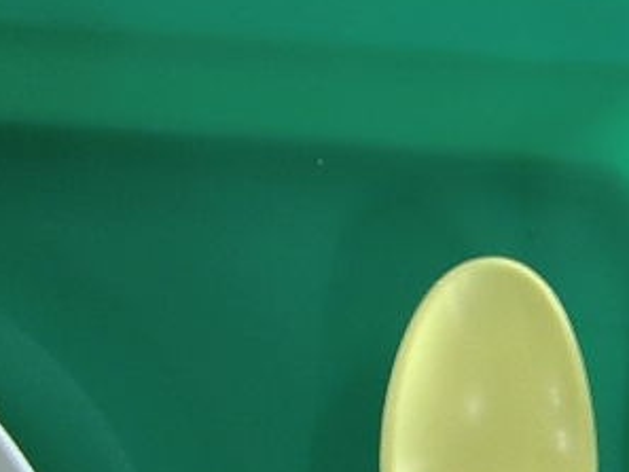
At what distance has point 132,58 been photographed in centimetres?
16.3

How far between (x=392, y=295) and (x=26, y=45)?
73 millimetres

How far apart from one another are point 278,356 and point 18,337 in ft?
0.148

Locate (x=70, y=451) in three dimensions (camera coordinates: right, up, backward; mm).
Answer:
(-42, -37, -177)

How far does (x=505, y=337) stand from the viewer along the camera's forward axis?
0.155 m

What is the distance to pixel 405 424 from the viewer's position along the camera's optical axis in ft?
0.503

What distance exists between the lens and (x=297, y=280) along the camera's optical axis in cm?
17.7

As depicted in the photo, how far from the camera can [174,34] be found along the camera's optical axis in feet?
0.500

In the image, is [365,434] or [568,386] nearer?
[568,386]

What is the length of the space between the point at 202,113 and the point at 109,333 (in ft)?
0.137

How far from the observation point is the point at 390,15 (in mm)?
149

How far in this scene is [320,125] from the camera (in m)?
0.174

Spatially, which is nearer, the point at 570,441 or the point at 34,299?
the point at 570,441

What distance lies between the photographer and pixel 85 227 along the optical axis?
180 millimetres

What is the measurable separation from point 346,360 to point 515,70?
0.194 ft

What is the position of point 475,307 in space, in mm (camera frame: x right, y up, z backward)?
(26, -12, -157)

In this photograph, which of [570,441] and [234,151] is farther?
[234,151]

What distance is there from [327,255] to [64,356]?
49 mm

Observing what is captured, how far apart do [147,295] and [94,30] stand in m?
0.048

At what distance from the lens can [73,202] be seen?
7.09 inches

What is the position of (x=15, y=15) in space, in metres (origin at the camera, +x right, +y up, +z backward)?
(-0.044, 0.033, -0.153)
